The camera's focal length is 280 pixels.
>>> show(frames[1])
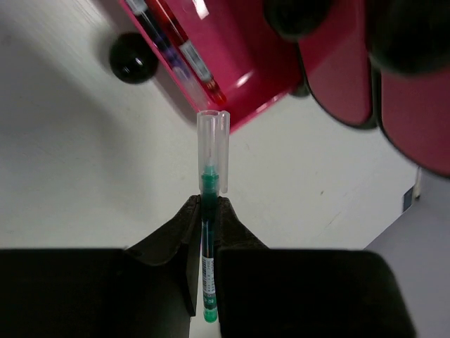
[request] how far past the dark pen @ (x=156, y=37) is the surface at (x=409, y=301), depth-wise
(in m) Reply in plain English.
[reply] With the dark pen @ (x=156, y=37) set to zero depth, the surface at (x=409, y=301) sits at 0.476 meters.
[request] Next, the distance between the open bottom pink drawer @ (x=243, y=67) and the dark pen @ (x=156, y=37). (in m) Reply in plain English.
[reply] The distance of the open bottom pink drawer @ (x=243, y=67) from the dark pen @ (x=156, y=37) is about 0.083 meters.
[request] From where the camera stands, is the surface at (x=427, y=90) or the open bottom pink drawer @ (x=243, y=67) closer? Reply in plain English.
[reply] In the comparison between the surface at (x=427, y=90) and the open bottom pink drawer @ (x=243, y=67), the closer to the camera is the surface at (x=427, y=90).
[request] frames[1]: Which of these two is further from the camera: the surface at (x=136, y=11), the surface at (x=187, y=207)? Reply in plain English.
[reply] Seen from the camera, of the surface at (x=136, y=11) and the surface at (x=187, y=207) the further one is the surface at (x=136, y=11).
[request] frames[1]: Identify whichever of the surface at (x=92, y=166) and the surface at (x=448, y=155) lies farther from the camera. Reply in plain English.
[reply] Ranking the surface at (x=92, y=166) and the surface at (x=448, y=155) by depth, the farther comes out as the surface at (x=92, y=166).
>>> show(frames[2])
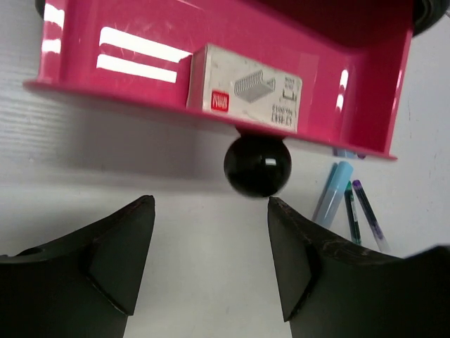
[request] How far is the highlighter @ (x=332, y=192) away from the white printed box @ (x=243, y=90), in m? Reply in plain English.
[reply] A straight line from the highlighter @ (x=332, y=192) to the white printed box @ (x=243, y=90) would be 0.275 meters long.
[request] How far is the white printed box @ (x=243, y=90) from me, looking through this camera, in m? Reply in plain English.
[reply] In camera coordinates, the white printed box @ (x=243, y=90) has a depth of 0.123 meters.
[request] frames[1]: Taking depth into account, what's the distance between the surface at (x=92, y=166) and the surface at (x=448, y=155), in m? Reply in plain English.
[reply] The estimated distance from the surface at (x=448, y=155) to the surface at (x=92, y=166) is 0.230 meters.
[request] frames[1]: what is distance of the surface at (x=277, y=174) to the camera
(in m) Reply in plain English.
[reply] The image puts the surface at (x=277, y=174) at a depth of 0.349 meters.
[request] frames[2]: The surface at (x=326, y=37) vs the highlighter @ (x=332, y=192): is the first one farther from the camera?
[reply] no
